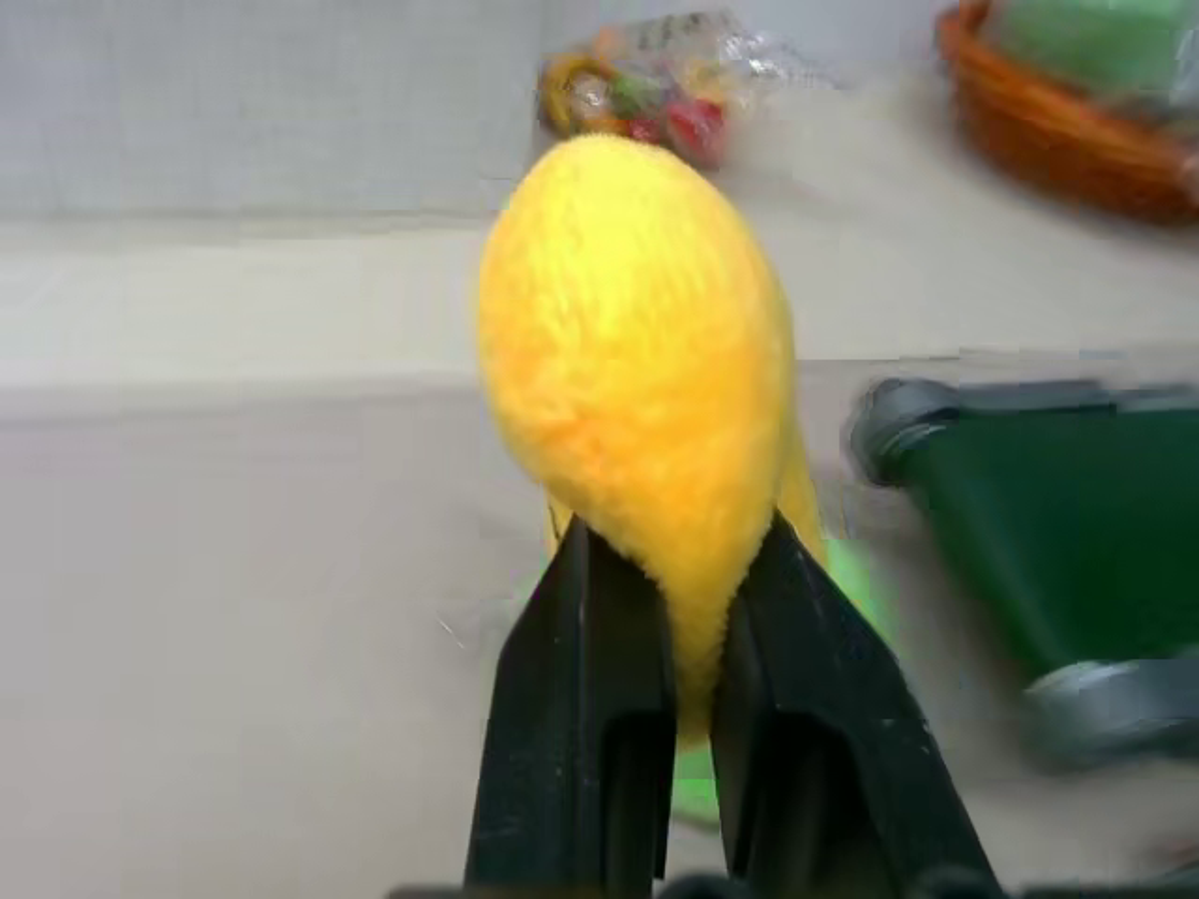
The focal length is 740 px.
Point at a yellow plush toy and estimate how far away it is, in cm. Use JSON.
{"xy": [639, 356], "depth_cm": 6.5}
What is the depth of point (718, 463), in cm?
6.6
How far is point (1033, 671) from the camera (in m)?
0.17
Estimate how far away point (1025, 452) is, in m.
0.22
